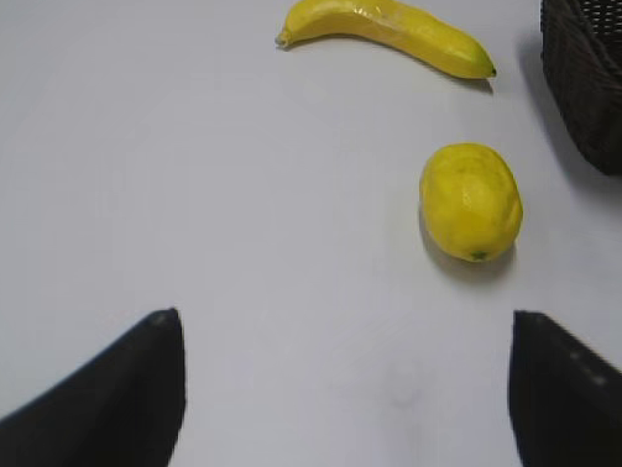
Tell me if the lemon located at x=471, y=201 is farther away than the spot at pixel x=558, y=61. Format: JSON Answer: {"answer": false}
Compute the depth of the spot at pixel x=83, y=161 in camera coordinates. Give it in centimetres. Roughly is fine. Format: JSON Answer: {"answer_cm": 41}
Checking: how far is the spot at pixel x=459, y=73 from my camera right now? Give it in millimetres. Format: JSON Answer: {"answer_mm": 453}
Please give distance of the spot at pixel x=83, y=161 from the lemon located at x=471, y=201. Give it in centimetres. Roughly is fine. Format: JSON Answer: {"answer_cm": 26}
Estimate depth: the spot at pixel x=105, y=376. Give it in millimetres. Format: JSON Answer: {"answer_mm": 93}
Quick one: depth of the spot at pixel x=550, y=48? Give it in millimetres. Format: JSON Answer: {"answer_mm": 424}
